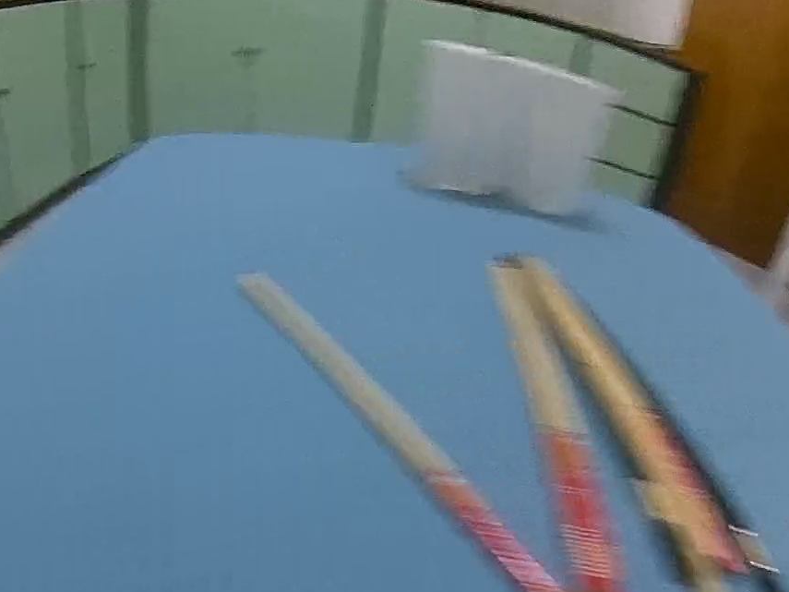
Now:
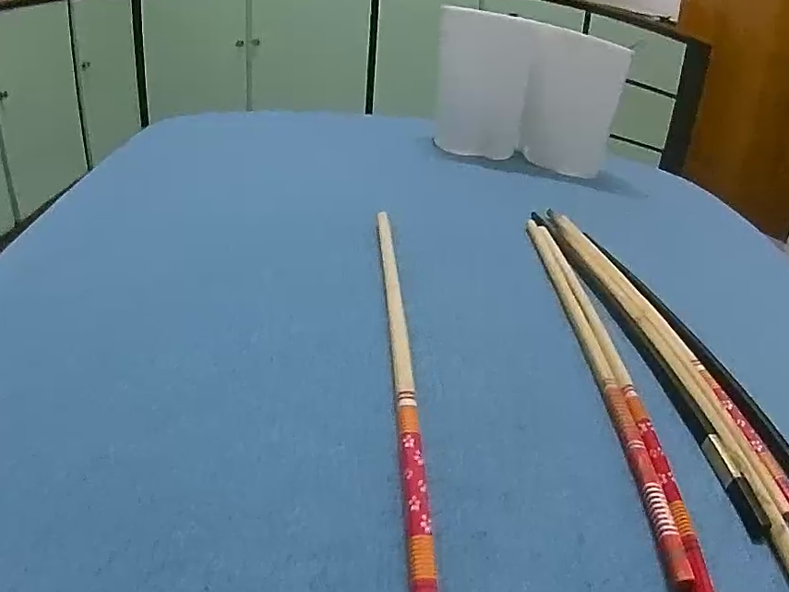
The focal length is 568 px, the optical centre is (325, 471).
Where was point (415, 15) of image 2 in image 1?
[414, 32]
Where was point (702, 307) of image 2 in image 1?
[660, 351]
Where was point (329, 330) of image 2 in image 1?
[294, 369]
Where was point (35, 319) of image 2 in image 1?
[24, 342]
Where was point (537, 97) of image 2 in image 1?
[518, 135]
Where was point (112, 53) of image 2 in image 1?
[112, 55]
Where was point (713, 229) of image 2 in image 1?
[685, 269]
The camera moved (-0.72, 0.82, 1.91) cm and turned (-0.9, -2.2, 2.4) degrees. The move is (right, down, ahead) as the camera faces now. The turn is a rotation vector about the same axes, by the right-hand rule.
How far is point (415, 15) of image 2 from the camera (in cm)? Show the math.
Same point in image 1: (414, 32)
Lens distortion: too large to triangulate
Estimated depth ≈ 144.8 cm
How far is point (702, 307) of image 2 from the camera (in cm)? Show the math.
Same point in image 1: (660, 351)
Lens distortion: too large to triangulate
Estimated depth ≈ 24.6 cm
